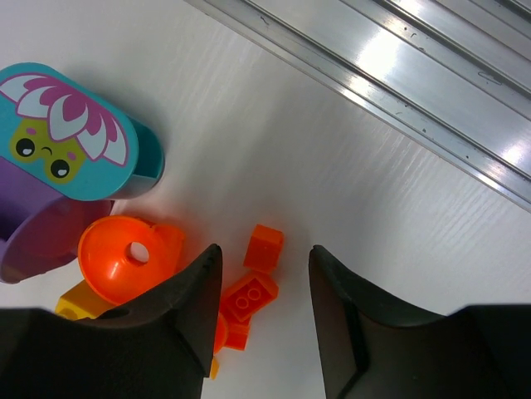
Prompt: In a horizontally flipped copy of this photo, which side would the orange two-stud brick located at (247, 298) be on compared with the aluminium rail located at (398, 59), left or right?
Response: right

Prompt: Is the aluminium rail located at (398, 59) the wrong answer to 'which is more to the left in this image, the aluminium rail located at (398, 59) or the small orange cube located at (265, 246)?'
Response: yes

